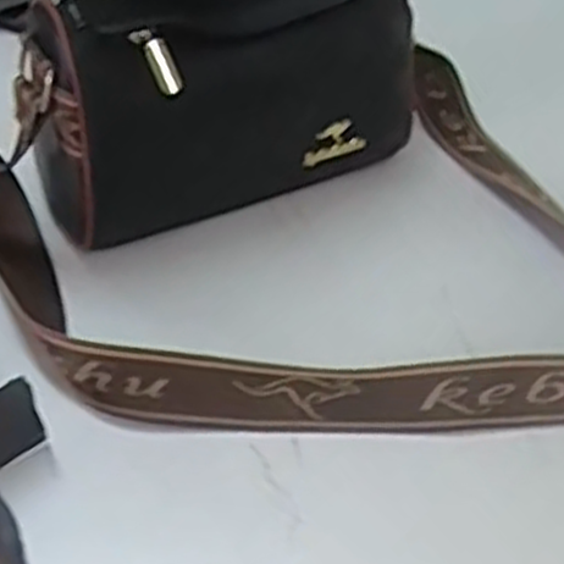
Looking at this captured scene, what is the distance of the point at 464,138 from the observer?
70.8 centimetres

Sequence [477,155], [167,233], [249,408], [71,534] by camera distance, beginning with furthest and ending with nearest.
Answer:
[477,155]
[167,233]
[249,408]
[71,534]

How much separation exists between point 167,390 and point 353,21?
0.247 metres

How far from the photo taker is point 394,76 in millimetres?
620

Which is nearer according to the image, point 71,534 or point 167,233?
point 71,534

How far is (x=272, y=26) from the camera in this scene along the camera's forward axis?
560mm

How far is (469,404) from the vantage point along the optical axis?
511mm

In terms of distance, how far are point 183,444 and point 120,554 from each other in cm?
6.5

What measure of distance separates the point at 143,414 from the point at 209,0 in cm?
23.3

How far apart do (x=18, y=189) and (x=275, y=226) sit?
0.528ft

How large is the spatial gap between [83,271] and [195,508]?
0.610ft

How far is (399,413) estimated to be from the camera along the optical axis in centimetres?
51.3

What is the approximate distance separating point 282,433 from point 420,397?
76mm

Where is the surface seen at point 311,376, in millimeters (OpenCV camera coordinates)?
(16, 51, 523)

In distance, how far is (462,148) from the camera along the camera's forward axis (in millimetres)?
696

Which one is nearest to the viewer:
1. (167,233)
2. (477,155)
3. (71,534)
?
(71,534)

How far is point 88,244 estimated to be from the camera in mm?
588

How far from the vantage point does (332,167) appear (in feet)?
2.114

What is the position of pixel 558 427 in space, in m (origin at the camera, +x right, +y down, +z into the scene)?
(0.147, 0.077, 0.515)

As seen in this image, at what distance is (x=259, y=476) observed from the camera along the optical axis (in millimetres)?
489

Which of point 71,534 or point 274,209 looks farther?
point 274,209

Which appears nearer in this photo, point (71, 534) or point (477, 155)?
point (71, 534)

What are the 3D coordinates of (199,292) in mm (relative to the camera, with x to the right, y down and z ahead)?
(-51, 7, 611)
